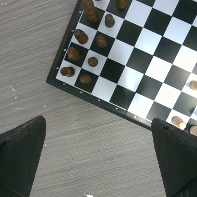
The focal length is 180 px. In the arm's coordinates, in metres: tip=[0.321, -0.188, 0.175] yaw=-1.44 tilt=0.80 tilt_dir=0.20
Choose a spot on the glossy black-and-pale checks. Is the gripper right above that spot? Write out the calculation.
Glossy black-and-pale checks: at (149, 61)
Spot straight below the gripper: (105, 104)
Error right in the picture: about 0.067 m
Error up in the picture: about 0.067 m
Picture right, in the arm's axes = (cos(yaw), sin(yaw)) = (cos(-1.44), sin(-1.44)) = (0.130, -0.991)
Picture up, in the arm's axes = (-sin(yaw), cos(yaw)) = (0.991, 0.130)
Move = error right * picture right + error up * picture up = 0.067 * (0.130, -0.991) + 0.067 * (0.991, 0.130) = (0.075, -0.058) m
Target = tip + move = (0.321, -0.188) + (0.075, -0.058) = (0.396, -0.246) m
Distance to move = sqrt(0.075^2 + (-0.058)^2) = 0.095 m
Lined up (within 0.02 m)? 0.095 >= 0.02, so no
